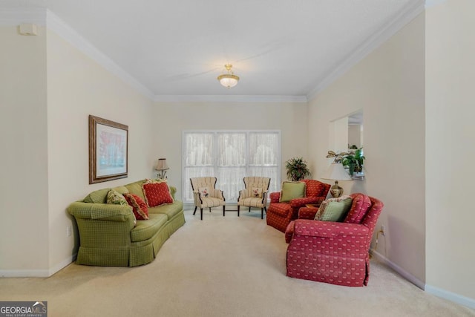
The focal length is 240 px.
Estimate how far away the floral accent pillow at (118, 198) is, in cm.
336.9
